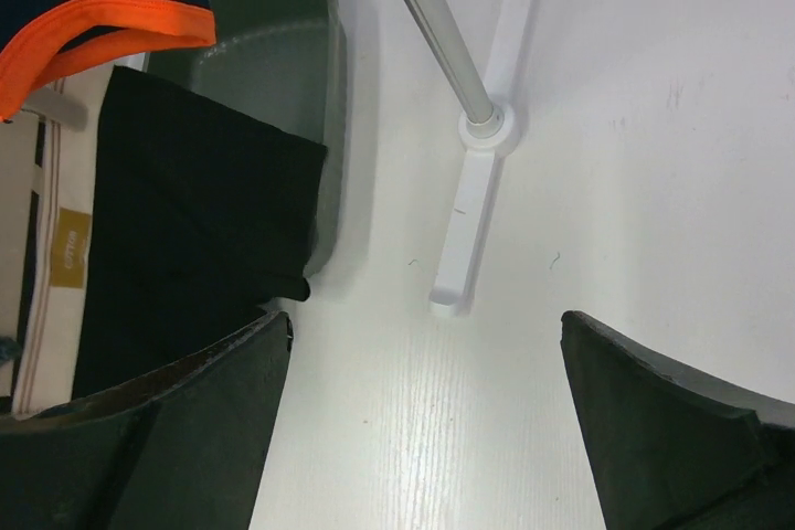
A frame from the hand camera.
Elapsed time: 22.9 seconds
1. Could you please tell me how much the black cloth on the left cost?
I'm sorry, but the photo doesn't show what the black cloth cost.
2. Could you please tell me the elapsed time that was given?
22.9 seconds
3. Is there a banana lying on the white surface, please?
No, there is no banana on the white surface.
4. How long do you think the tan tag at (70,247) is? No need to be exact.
Approx. 6 centimeters
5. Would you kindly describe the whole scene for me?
The view looks down at a pale, wood-grained surface, with two dark gripper fingers at the bottom edges. A metal pole on a white base stands near the top centre. On the left are a grey-green container, black and cream fabric, and a bright orange strip at the top corner.
